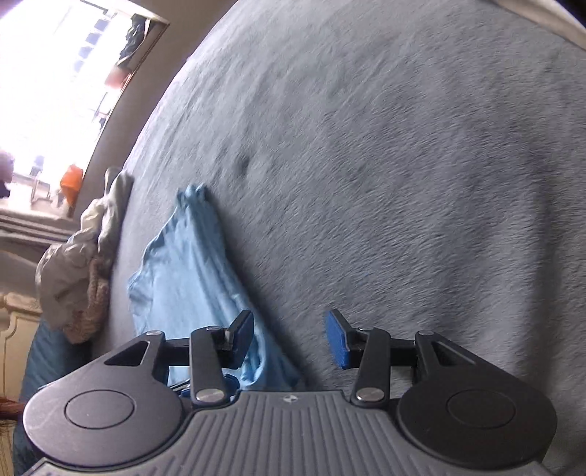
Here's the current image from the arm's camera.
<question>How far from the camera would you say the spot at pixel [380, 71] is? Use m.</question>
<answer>0.195 m.</answer>
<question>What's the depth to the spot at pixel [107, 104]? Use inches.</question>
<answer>65.8 in.</answer>
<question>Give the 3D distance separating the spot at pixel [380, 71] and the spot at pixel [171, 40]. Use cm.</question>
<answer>156.5 cm.</answer>
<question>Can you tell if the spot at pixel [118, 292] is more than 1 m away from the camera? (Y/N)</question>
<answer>N.</answer>
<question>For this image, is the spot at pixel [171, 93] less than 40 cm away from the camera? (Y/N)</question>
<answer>N.</answer>
